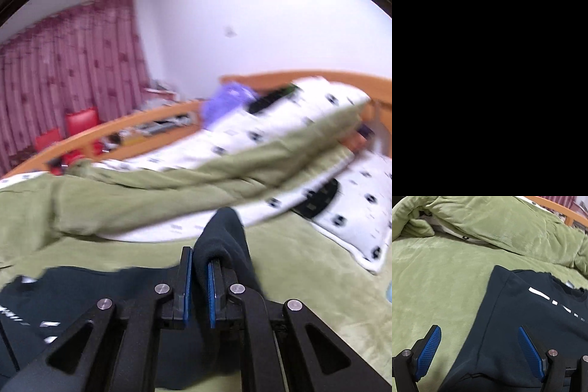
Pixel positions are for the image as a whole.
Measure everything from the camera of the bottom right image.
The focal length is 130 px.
Between the point at (434,297) and the point at (544,247), which is further from where the shot was taken? -> That's the point at (544,247).
How much distance lies between the black T-shirt located at (550,326) and the green bed cover located at (398,290), point to point? Give it in inches. A rough figure will do. -> About 14 inches.
How far does the camera sit from the black T-shirt located at (550,326)? Give it in inches. A rough figure will do. -> I'd say 9 inches.
How far off is the green bed cover located at (398,290) from whoever took this picture? Give it in inches. A rough figure will do. -> Looks like 10 inches.
Could you estimate how far the point at (540,286) is from the camera? Give it in inches. A rough figure will do. -> 13 inches, roughly.
camera to the point at (435,315) distance pls
Give it in inches. A rough figure will do. -> That's 9 inches.
The point at (437,314) — depth? Give it in inches. A rough figure will do. -> Depth: 9 inches.
